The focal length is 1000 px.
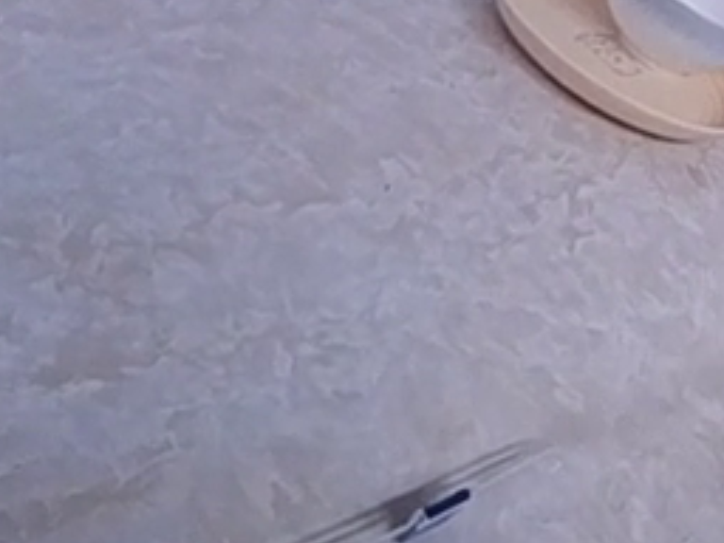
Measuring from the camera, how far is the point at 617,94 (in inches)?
22.34

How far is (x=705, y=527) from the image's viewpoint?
403 millimetres

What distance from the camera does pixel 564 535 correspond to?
373 mm

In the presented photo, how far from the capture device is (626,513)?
0.392 m

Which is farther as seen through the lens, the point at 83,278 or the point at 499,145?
the point at 499,145

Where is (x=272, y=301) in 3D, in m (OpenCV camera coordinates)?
(-0.036, 0.012, 0.401)

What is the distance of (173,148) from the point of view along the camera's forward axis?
0.445 meters

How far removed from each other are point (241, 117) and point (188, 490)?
0.684 feet

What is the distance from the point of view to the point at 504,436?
1.298 ft

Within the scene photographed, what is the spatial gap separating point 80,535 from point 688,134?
0.439 m

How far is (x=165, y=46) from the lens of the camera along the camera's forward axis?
19.45 inches

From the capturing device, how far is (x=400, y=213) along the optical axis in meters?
0.467

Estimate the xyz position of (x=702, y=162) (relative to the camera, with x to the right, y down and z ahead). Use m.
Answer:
(0.216, -0.073, 0.612)

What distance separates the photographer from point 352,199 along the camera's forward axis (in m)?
0.462

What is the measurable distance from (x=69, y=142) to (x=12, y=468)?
0.548 feet

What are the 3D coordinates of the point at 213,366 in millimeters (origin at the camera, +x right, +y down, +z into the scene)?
(-55, 35, 369)

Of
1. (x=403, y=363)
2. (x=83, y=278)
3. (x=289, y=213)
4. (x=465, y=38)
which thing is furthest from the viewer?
(x=465, y=38)

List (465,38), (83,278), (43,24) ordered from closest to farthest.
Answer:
(83,278), (43,24), (465,38)

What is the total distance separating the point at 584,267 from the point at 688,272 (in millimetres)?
73

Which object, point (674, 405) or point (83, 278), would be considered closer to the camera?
point (83, 278)

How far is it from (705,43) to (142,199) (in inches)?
15.24

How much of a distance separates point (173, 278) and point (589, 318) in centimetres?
19.7
